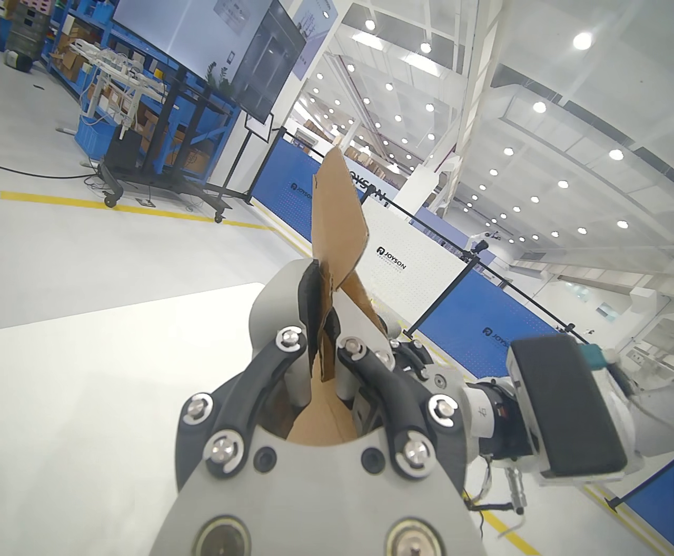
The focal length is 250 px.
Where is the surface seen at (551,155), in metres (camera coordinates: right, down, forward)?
(3.636, -2.025, 3.752)

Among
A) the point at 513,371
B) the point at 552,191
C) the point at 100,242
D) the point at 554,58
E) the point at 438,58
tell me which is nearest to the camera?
the point at 513,371

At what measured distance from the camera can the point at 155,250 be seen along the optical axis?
161.6cm

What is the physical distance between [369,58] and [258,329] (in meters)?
5.824

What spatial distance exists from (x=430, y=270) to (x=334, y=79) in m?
4.835

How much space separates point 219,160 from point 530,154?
502.8 cm

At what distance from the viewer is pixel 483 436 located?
18.6cm

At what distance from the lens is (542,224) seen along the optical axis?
529.0 centimetres

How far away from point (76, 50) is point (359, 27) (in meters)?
4.059

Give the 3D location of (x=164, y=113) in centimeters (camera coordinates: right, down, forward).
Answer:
(-121.9, -129.8, 185.5)

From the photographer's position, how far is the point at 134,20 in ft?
4.107

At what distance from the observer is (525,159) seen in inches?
170.23

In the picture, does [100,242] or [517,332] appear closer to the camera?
[100,242]

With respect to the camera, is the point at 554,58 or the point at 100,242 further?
the point at 554,58

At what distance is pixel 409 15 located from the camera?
3097 millimetres

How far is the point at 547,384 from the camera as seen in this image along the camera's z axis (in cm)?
11.6

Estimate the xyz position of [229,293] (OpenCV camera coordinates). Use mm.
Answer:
(-230, 28, 625)

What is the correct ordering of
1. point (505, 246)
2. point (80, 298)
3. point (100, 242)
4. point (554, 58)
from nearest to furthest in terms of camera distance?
point (80, 298), point (100, 242), point (554, 58), point (505, 246)

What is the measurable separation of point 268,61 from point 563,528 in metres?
4.223

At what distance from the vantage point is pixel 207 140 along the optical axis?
2736mm

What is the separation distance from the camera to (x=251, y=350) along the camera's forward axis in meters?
0.523

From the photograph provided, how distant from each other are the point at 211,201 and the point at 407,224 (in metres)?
2.112

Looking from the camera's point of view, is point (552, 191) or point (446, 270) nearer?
point (446, 270)
